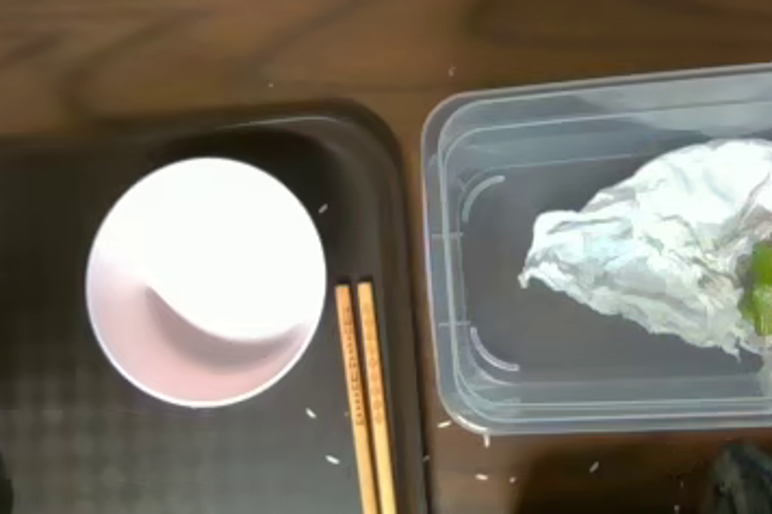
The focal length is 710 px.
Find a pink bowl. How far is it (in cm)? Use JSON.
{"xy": [207, 280], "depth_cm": 38.5}
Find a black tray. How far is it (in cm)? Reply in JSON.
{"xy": [202, 495], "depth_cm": 37.4}
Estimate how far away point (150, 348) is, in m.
0.36
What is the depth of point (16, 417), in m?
0.39
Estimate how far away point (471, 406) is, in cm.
36.0
